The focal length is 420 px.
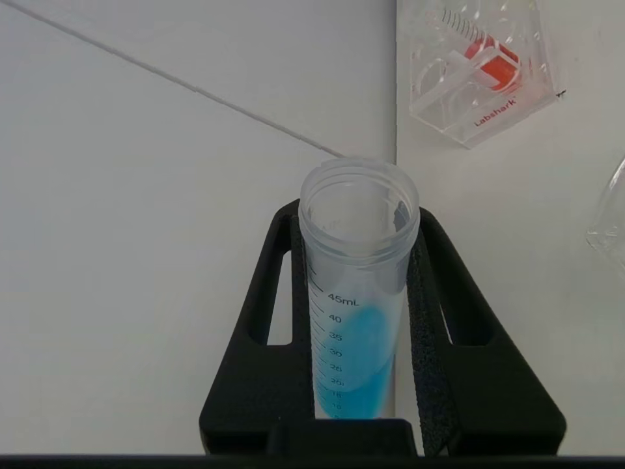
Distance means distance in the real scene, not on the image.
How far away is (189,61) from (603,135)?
34.0cm

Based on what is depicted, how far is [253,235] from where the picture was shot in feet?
1.183

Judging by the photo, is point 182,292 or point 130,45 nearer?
point 182,292

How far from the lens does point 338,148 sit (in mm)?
450

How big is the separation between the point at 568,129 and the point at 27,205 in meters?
0.386

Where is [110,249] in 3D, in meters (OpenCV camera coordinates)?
(-0.142, 0.011, 0.296)

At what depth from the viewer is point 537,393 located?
0.068 m

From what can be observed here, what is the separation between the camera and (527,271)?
0.313m

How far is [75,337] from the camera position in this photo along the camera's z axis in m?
0.267

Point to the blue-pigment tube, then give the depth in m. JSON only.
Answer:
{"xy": [356, 292], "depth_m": 0.114}

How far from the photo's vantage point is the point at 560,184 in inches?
12.03

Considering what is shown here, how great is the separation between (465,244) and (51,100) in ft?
1.153

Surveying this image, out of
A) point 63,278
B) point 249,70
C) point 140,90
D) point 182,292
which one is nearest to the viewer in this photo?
point 63,278

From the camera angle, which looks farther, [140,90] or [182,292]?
[140,90]

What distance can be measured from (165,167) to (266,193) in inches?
3.54

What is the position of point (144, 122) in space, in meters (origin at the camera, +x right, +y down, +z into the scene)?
(-0.136, -0.091, 0.341)

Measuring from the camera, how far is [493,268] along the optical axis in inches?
13.43

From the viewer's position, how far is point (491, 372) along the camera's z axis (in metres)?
0.072
